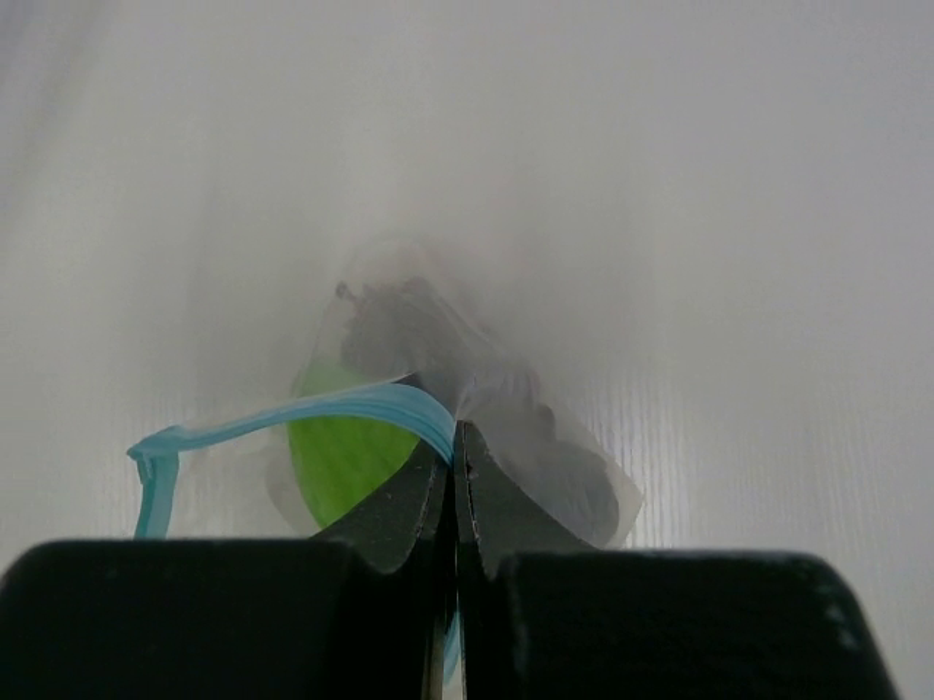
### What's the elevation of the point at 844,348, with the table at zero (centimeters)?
Its height is 0.0cm.

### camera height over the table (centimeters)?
The camera is at 31.3cm.

